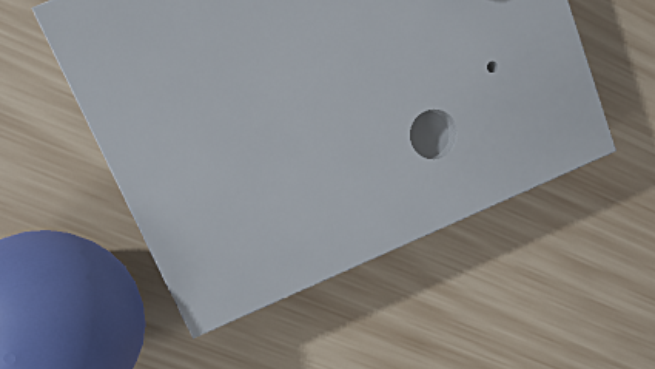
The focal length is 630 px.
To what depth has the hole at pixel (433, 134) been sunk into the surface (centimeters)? 1
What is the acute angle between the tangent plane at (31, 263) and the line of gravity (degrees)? 38
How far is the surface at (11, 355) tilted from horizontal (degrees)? 3
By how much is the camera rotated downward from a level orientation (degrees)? 82
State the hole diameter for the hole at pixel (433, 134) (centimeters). 2
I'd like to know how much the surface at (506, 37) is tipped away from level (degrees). 0
